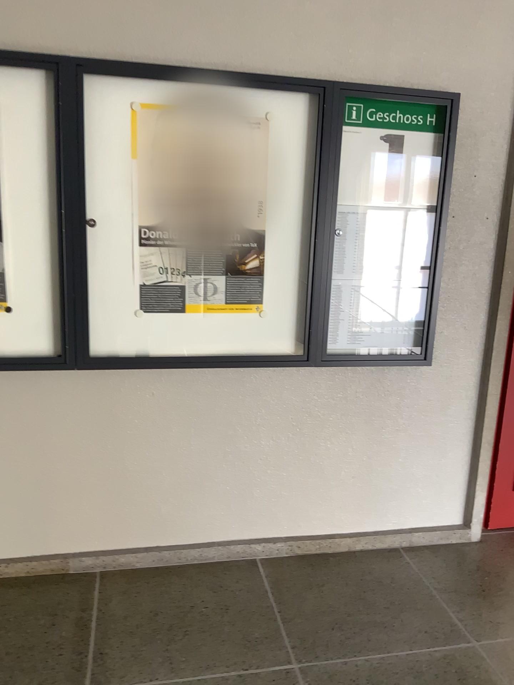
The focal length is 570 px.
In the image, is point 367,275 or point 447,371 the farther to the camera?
point 447,371

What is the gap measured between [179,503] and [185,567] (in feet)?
0.89

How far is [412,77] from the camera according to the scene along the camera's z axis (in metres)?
2.29

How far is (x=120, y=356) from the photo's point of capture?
228 cm

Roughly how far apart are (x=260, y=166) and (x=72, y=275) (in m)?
0.83

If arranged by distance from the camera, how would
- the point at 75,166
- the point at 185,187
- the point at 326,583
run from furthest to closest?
the point at 326,583 → the point at 185,187 → the point at 75,166

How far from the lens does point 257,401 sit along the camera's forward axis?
8.04 ft

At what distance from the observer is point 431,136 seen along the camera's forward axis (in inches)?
92.7

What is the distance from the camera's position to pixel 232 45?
2.13 m

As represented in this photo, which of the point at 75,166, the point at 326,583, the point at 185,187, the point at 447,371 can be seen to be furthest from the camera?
the point at 447,371

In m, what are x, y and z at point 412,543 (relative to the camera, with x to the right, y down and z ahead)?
(0.73, 0.95, 2.69)

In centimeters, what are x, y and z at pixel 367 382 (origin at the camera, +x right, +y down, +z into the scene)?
(48, 19, 254)

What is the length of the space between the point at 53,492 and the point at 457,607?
1.68m

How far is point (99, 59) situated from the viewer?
2023 mm

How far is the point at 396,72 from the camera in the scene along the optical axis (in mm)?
2277

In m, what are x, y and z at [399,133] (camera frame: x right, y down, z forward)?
(0.57, -0.84, 2.33)

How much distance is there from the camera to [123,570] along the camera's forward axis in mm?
2414

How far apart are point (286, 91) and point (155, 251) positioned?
79 cm

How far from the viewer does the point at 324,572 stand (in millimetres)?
2453

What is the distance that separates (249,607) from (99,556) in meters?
0.68

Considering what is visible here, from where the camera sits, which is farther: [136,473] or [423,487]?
[423,487]

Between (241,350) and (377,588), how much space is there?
1.13 m

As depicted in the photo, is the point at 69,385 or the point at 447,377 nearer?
the point at 69,385
